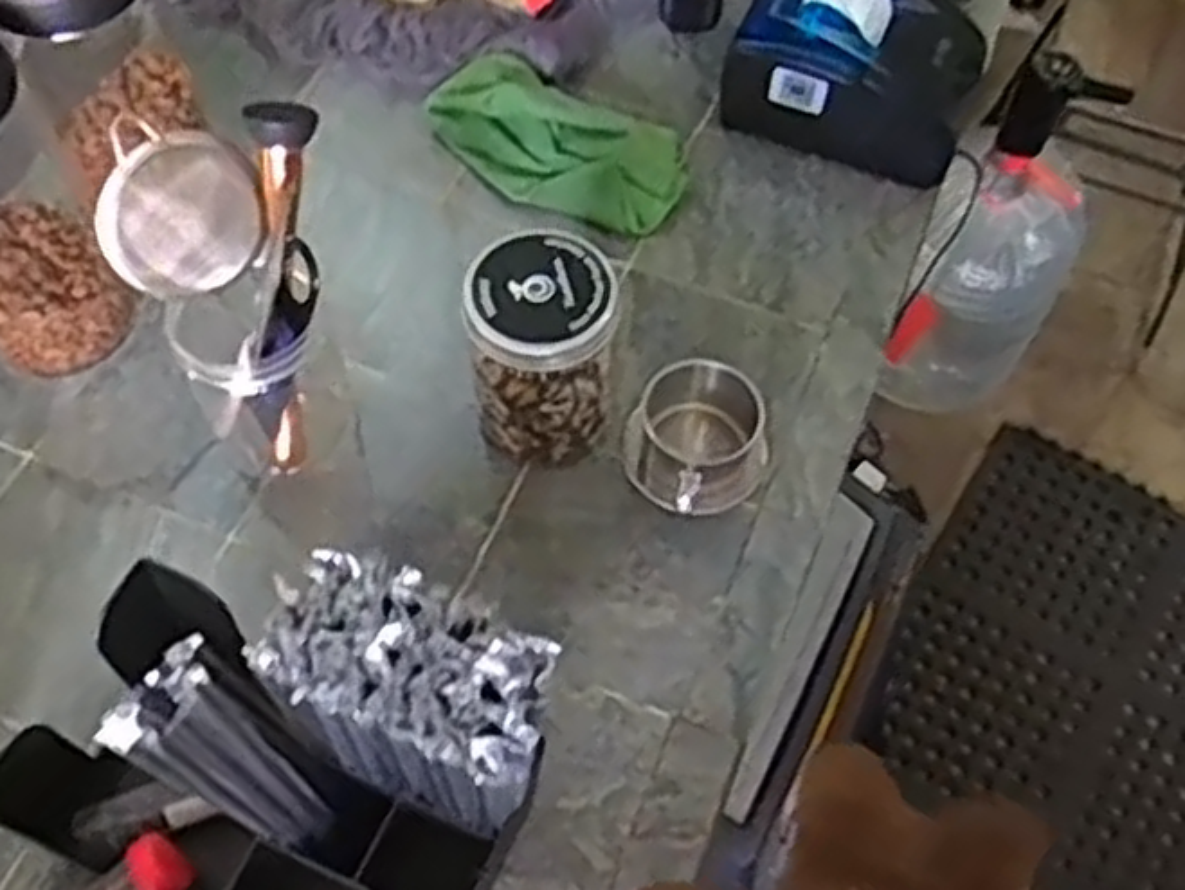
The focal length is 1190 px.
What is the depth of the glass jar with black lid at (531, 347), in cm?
72.8
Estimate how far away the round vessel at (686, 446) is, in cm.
74.0
